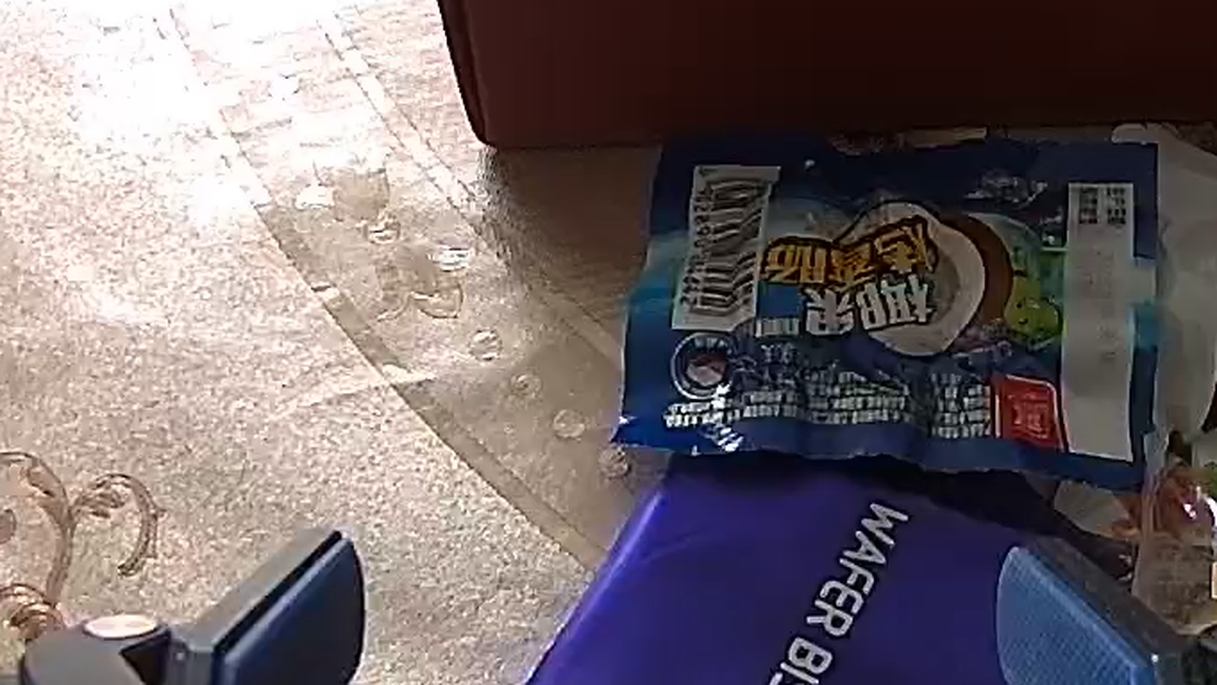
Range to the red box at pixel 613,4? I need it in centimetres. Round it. 21cm.
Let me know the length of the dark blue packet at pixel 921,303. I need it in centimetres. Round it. 9cm.
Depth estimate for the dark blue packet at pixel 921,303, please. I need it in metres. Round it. 0.21m.
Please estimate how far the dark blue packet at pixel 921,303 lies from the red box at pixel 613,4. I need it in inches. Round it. 3in.
